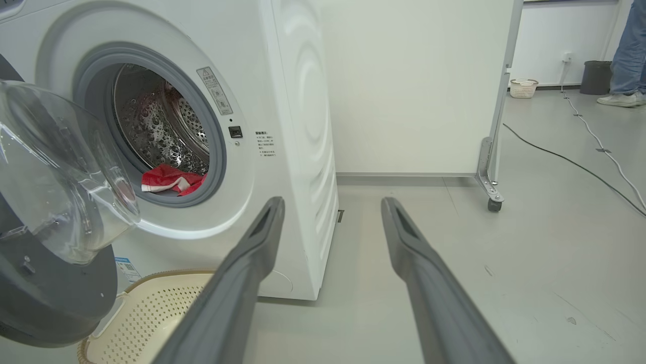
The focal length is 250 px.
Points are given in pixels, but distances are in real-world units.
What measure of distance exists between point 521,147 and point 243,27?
1569mm

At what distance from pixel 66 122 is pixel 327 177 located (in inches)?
22.30

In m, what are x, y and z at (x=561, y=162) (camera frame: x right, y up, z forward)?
(1.131, 0.180, 1.141)

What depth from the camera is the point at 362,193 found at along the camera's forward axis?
3.666 feet

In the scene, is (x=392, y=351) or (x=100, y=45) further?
(x=392, y=351)

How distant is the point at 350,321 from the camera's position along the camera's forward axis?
576 mm

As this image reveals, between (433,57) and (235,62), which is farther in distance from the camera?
(433,57)

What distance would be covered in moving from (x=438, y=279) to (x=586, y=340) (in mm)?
666

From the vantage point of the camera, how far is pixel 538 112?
1927 millimetres

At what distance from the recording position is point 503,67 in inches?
33.87

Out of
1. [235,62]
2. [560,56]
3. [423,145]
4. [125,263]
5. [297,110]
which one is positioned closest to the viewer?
[235,62]

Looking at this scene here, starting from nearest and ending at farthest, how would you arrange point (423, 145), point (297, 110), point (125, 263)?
point (297, 110) < point (125, 263) < point (423, 145)

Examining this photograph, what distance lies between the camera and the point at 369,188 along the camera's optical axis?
3.786 feet

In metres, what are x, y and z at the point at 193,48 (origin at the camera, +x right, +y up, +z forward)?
(-0.191, 0.225, 0.362)

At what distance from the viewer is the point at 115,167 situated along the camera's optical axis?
416mm

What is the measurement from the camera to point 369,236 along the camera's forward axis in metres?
0.85

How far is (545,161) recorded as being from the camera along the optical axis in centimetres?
117.1

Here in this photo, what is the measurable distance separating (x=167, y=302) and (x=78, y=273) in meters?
0.34

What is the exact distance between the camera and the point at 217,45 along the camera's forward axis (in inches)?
13.87

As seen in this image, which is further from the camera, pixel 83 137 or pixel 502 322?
pixel 502 322

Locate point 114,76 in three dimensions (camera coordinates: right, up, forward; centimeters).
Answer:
(-40.3, 24.0, 46.7)

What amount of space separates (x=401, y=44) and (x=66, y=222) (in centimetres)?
99.8

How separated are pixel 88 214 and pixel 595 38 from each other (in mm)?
4014
